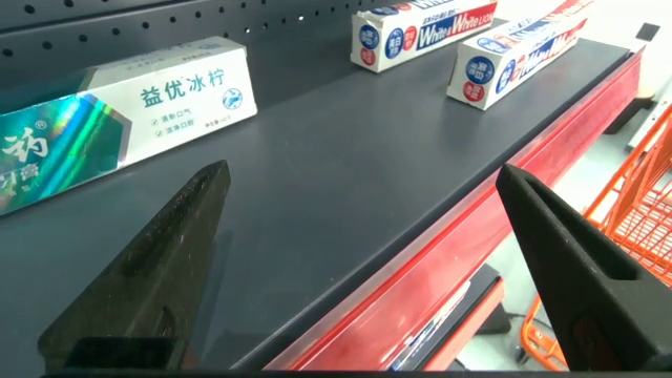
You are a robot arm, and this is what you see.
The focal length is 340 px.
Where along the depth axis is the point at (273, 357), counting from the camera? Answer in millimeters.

143 millimeters or so.

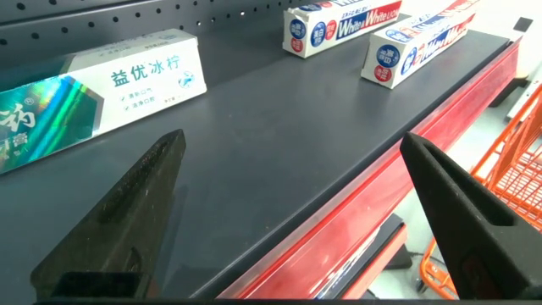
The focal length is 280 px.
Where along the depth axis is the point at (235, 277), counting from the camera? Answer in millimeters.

145 millimeters or so.

